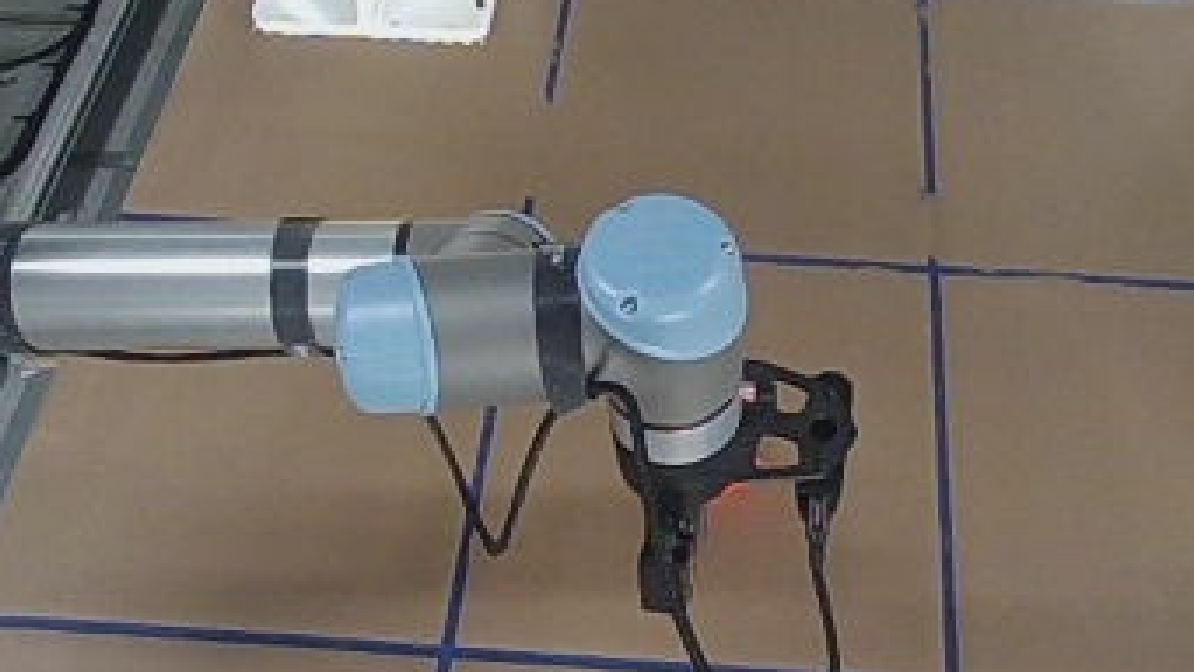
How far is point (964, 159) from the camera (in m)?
1.318
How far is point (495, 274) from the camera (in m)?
0.609
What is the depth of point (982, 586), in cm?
105.7
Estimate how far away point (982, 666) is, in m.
1.018
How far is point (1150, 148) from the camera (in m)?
1.329
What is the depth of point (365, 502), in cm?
109.6
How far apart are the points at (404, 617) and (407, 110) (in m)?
0.556
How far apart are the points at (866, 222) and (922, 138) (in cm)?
13.3
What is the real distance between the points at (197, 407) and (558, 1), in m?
0.597
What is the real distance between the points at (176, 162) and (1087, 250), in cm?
91.3
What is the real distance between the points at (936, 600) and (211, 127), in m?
0.865
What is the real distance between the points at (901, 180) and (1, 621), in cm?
89.4
